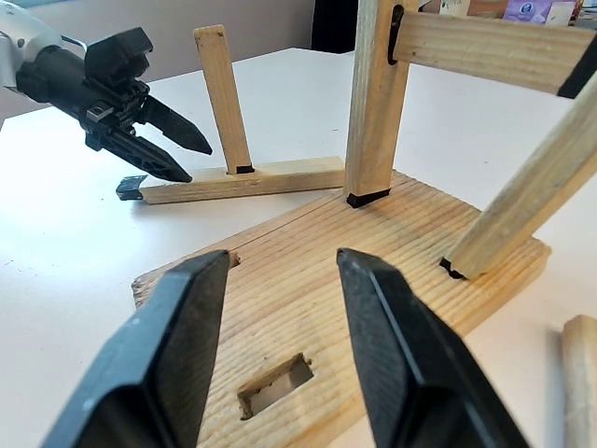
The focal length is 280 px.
- Find the distance between the spot at 445,55 and the camera. Use centimetres.
- 14.8 centimetres
- How far away from the viewer does the spot at 97,143 sit, in centimetres?
- 23.7 centimetres
- From the camera's point of view, is the spot at 352,241 more than 8 centimetres away?
- Yes
- For this image, determine the depth of the spot at 288,235. Use centimetres.
- 20.2 centimetres
- Estimate the camera's range to the spot at 533,264. Use centimetres.
- 16.7 centimetres
- Depth estimate for the spot at 513,303, please. Use centimetres.
- 16.9 centimetres
- Based on this photo, what's the distance between the spot at 352,241 and the spot at 97,143, in centimetres?
- 22.4 centimetres
